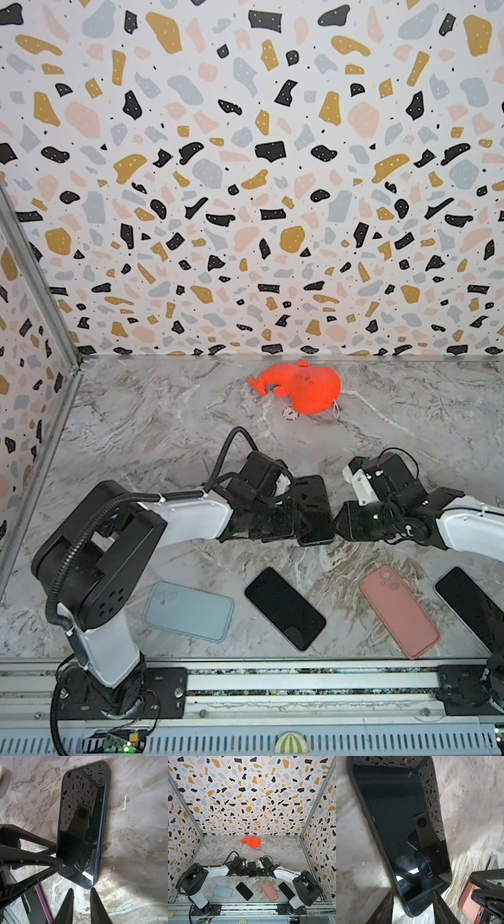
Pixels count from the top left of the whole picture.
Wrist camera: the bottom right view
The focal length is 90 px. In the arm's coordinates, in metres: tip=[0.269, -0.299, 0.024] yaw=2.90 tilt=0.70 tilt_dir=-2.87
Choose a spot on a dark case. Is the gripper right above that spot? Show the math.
Dark case: pixel (361, 799)
Where the gripper would land: (405, 892)
Gap right in the picture ≈ -0.037 m
Gap up in the picture ≈ 0.086 m
Picture right, in the arm's axes = (cos(yaw), sin(yaw)) = (cos(2.90), sin(2.90)) = (-0.971, 0.239)
Picture up, in the arm's axes = (-sin(yaw), cos(yaw)) = (-0.239, -0.971)
Move = gap right * picture right + gap up * picture up = -0.037 * (-0.971, 0.239) + 0.086 * (-0.239, -0.971) = (0.015, -0.092) m
Goal = tip + move = (0.269, -0.299) + (0.015, -0.092) = (0.284, -0.391) m
Length of the move = sqrt(0.015^2 + (-0.092)^2) = 0.093 m
Lined up (within 0.02 m)? 0.093 >= 0.02, so no
